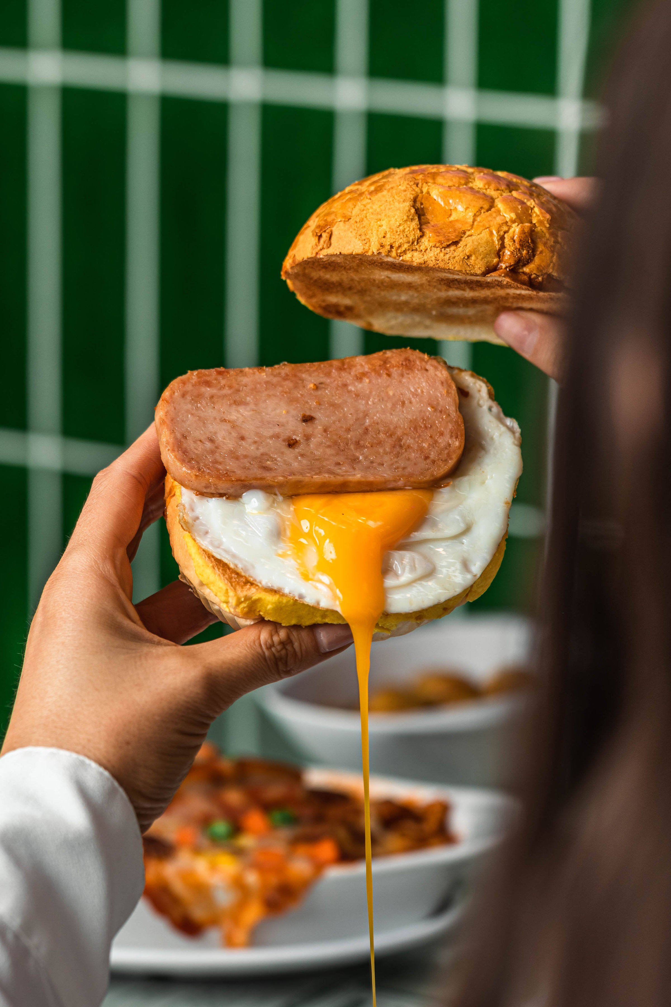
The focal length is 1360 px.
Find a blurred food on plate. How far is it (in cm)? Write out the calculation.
Position in the image: (265, 843)
Opposite edges: (147, 864), (446, 804)
Size in pixels = √((446 − 147)² + (864 − 804)²) = 305 px
Actual size ≈ 13.7 cm
Depth = focal length × actual size ÷ size in pixels = 1360 × 13.7 ÷ 305 = 61.1 cm
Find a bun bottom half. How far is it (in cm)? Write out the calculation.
Position in the image: (274, 602)
Opposite edges: (180, 569), (479, 596)
Size in pixels = √((479 − 180)² + (596 − 569)²) = 300 px
Actual size ≈ 9.1 cm
Depth = focal length × actual size ÷ size in pixels = 1360 × 9.1 ÷ 300 = 41.3 cm
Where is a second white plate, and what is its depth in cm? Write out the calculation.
Position in the image: (260, 960)
Opposite edges: (113, 957), (451, 929)
Size in pixels = √((451 − 113)² + (957 − 929)²) = 339 px
Actual size ≈ 14.0 cm
Depth = focal length × actual size ÷ size in pixels = 1360 × 14.0 ÷ 339 = 56.2 cm
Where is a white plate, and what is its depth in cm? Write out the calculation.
Position in the image: (338, 898)
Opposite edges: (115, 968), (513, 823)
Size in pixels = √((513 − 115)² + (968 − 823)²) = 424 px
Actual size ≈ 17.9 cm
Depth = focal length × actual size ÷ size in pixels = 1360 × 17.9 ÷ 424 = 57.4 cm
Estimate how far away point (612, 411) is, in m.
0.284
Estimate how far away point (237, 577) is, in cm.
40.7
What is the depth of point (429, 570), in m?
0.413
